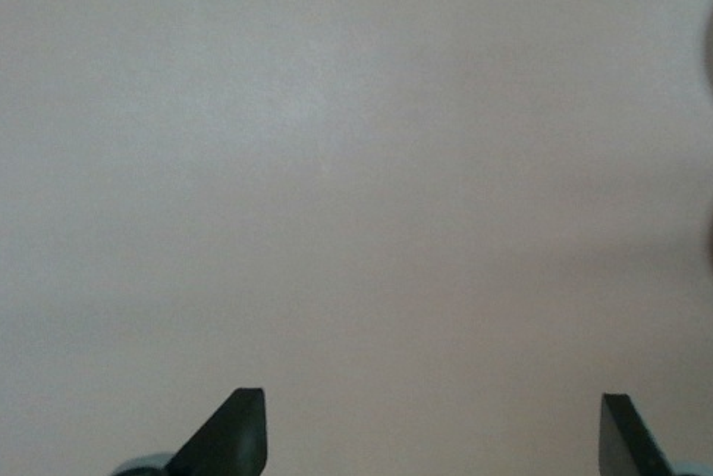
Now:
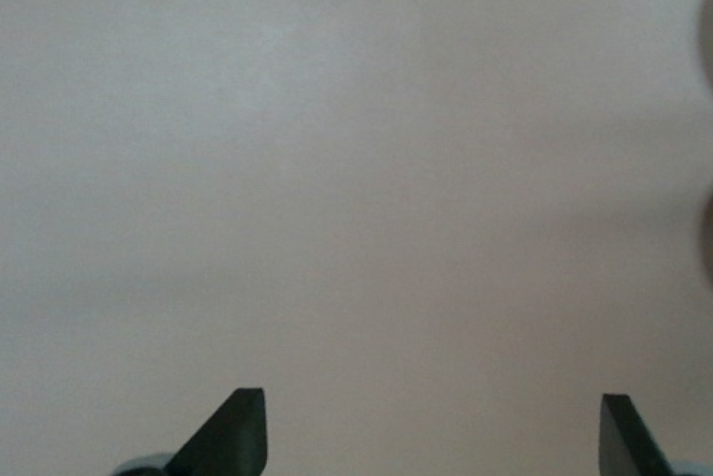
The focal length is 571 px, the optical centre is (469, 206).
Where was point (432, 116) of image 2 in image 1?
[460, 124]
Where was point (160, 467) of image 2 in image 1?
on the gripper
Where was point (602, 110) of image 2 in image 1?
[616, 120]
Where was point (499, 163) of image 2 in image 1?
[521, 168]
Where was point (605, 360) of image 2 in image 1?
[620, 356]
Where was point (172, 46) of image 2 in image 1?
[229, 59]
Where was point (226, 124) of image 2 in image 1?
[275, 129]
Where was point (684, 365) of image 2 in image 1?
[695, 362]
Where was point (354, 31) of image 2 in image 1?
[392, 47]
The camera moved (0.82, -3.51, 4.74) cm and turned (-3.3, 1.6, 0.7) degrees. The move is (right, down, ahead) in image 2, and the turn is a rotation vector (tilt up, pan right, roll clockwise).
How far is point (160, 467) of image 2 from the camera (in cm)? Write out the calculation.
Same point in image 1: it moves with the camera, so can't triangulate
Estimated depth ≈ 11.4 cm
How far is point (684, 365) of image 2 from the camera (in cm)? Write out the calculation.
Same point in image 1: (695, 362)
Lens distortion: small
Without the rotation = (695, 362) rotated by (3.3, -1.6, -0.7) degrees = (675, 323)
Parallax in y = 323 - 365 = -42 px
Pixels from centre = 323 - 206 = 117 px
Depth = (focal length · move down - pixels from centre · move ahead) / parallax = (571 · (-3.51) - 117 · 4.74) / (-42) = (-2004.21 - 554.58) / (-42) = -2558.79 / (-42) = 60.9 cm
